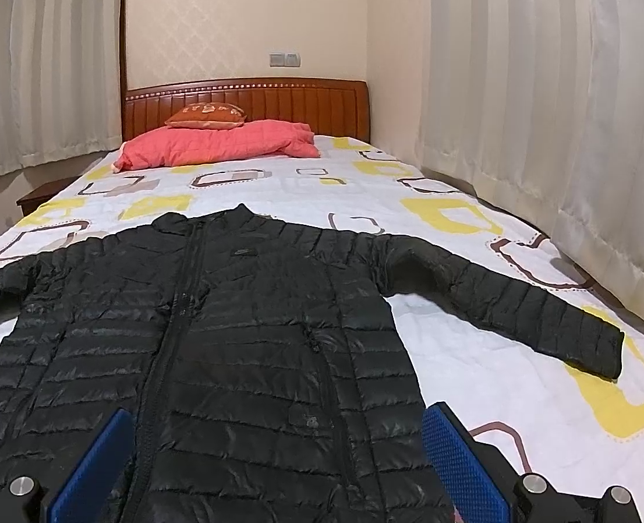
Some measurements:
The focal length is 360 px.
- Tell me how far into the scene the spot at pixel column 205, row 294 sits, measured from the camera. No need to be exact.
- The spot at pixel column 205, row 294 sits about 47cm away.
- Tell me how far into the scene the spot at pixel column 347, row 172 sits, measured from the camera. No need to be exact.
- The spot at pixel column 347, row 172 sits about 129cm away.
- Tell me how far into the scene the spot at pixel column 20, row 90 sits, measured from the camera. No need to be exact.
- The spot at pixel column 20, row 90 sits about 133cm away.
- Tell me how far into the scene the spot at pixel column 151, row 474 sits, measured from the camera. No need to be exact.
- The spot at pixel column 151, row 474 sits about 18cm away.
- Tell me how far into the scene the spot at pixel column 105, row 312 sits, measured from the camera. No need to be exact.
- The spot at pixel column 105, row 312 sits about 39cm away.
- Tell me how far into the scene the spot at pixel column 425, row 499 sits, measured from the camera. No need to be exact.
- The spot at pixel column 425, row 499 sits about 22cm away.
